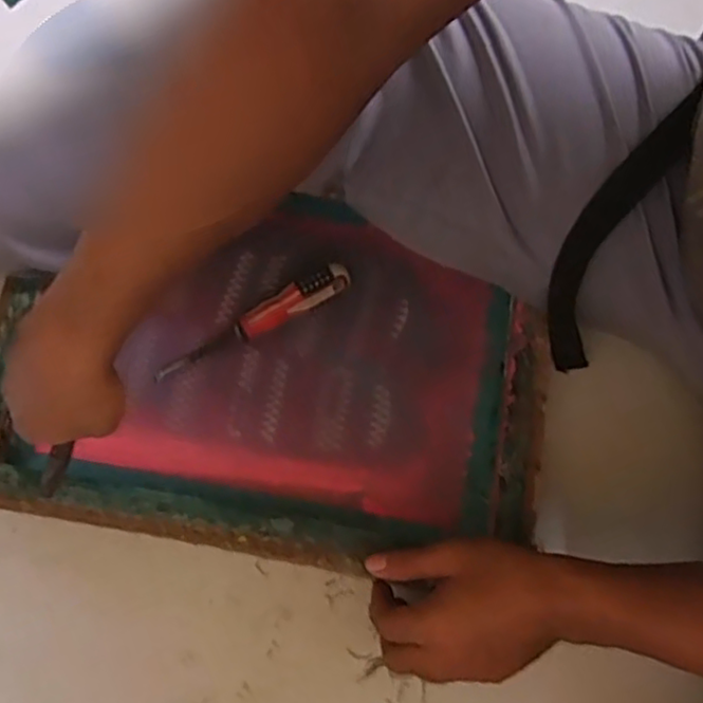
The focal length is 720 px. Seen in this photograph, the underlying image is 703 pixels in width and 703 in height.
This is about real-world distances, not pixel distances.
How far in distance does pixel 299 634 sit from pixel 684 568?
27.5 cm

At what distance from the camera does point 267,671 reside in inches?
20.68

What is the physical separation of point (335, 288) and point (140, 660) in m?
0.327

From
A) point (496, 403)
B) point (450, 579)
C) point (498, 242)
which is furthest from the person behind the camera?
point (496, 403)

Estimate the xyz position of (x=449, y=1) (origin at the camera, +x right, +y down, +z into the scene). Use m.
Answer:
(0.045, -0.161, 0.333)

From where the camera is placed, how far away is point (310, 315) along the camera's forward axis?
24.62 inches

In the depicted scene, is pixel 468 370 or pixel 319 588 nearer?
pixel 319 588

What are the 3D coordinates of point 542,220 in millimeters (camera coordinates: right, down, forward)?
(134, -91, 501)

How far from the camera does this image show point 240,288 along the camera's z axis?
2.086 feet

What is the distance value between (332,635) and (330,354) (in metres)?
0.228

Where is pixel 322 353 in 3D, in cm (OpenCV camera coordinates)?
(-2.5, 0.2, 62.0)

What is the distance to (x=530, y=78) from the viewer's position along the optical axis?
47.3 cm

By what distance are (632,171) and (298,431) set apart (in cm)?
31.8

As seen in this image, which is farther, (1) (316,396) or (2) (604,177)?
(1) (316,396)

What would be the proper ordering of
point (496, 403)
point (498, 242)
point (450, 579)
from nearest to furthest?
point (450, 579) → point (498, 242) → point (496, 403)

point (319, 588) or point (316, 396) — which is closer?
point (319, 588)

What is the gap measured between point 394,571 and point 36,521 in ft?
0.928

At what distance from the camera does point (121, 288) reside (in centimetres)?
38.5

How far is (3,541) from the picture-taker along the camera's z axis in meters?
0.553

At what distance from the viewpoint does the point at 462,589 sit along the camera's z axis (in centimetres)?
46.6

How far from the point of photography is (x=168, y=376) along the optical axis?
60.3 centimetres

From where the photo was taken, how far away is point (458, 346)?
619 millimetres

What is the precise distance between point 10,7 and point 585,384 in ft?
2.200
